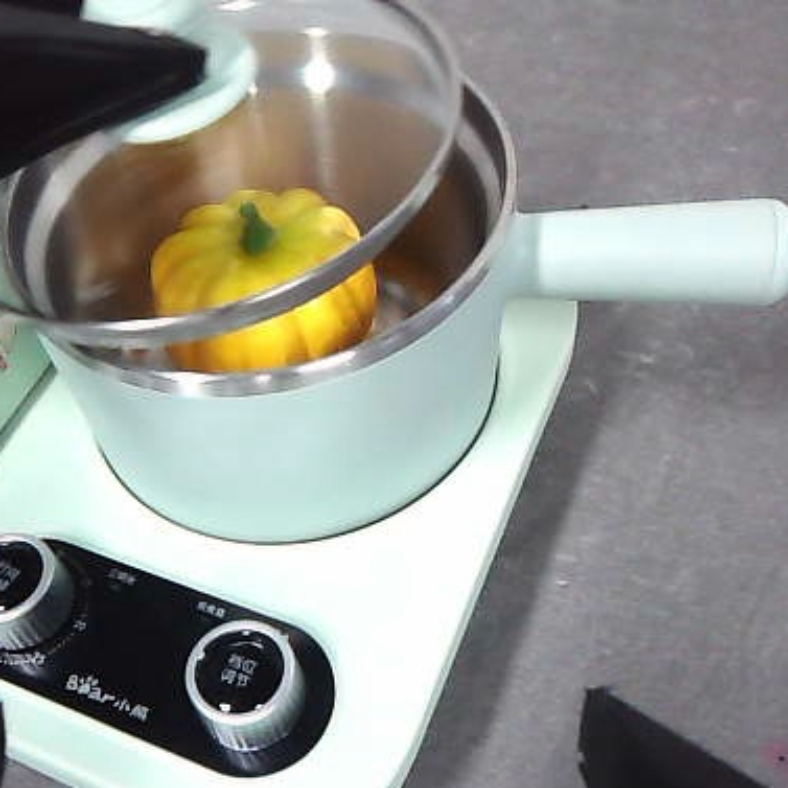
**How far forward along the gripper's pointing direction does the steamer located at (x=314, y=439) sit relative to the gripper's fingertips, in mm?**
153mm

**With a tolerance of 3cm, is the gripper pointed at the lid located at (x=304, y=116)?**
No

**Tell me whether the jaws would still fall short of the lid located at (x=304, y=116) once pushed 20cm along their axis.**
Yes

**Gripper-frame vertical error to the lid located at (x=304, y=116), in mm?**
Up 77mm

